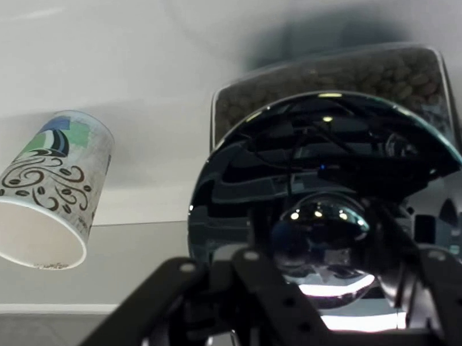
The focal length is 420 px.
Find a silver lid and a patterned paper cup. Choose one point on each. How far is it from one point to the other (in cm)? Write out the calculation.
Silver lid: pixel (328, 138), depth ~ 17.5 cm
Patterned paper cup: pixel (46, 187), depth ~ 29.5 cm
Difference in the image plane ~ 17.3 cm
Depth difference = 29.5 - 17.5 = 12.0 cm
Distance = sqrt(difference in the image plane**2 + depth difference**2) = sqrt(17.3**2 + 12.0**2) = 21.1 cm
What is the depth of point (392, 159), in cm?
17.0
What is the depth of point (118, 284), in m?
0.432
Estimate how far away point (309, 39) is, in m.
0.287
